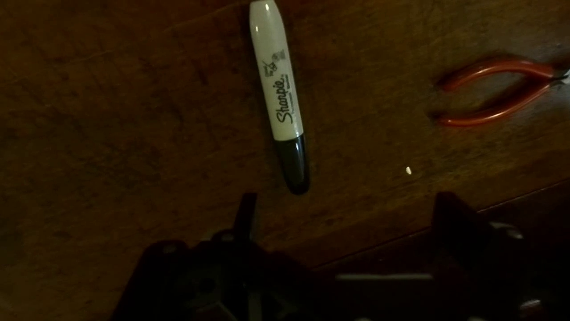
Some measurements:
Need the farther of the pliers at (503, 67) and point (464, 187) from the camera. It would be point (464, 187).
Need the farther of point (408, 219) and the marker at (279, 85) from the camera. It would be point (408, 219).
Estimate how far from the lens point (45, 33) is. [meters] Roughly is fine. The camera is 0.18 m from point (45, 33).
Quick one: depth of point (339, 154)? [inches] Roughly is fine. It's roughly 10 in from the lens.
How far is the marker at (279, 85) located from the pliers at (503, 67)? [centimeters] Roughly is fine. It comes to 16 cm.
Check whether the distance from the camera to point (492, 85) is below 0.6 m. Yes.
